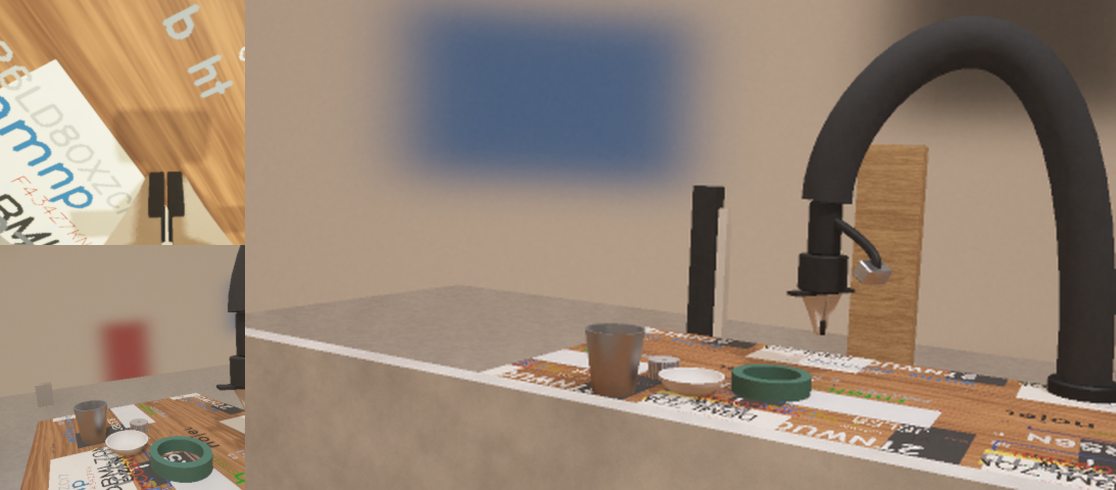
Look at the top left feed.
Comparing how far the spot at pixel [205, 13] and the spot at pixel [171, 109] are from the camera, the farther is the spot at pixel [171, 109].
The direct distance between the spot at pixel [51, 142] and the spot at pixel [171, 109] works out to 7 cm.
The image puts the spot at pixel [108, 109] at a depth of 17 cm.
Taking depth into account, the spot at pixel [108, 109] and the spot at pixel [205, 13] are 7 cm apart.
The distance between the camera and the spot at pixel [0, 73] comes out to 16 cm.
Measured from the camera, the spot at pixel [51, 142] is 18 cm away.
